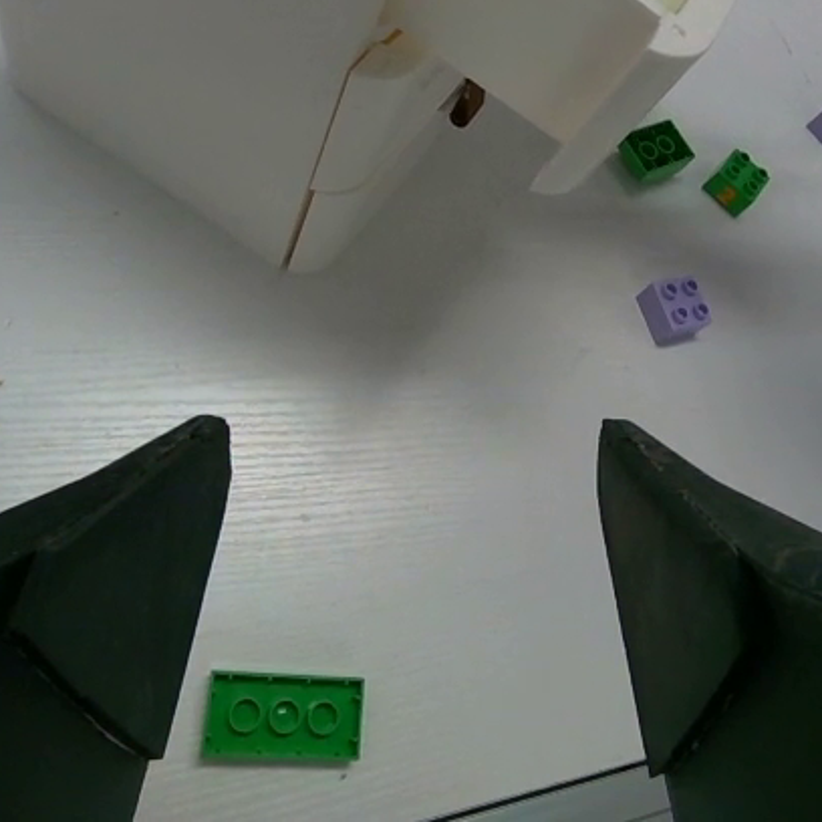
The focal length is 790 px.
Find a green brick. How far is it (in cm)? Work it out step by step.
Pixel: (262, 716)
Endpoints: (208, 714), (361, 722)
Span in the image = sqrt((361 - 208)^2 + (722 - 714)^2) = 153 px
Real span ≈ 6.3 cm
Distance from the camera = focal length * real span / span in the image = 790 * 6.3 / 153 = 32.5 cm
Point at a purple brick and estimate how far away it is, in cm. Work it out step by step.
Pixel: (675, 309)
Endpoints: (645, 321), (702, 296)
Span in the image = sqrt((702 - 645)^2 + (321 - 296)^2) = 62 px
Real span ≈ 3.8 cm
Distance from the camera = focal length * real span / span in the image = 790 * 3.8 / 62 = 48.4 cm
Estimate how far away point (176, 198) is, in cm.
40.7
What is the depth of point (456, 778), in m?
0.343
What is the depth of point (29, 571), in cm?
7.9
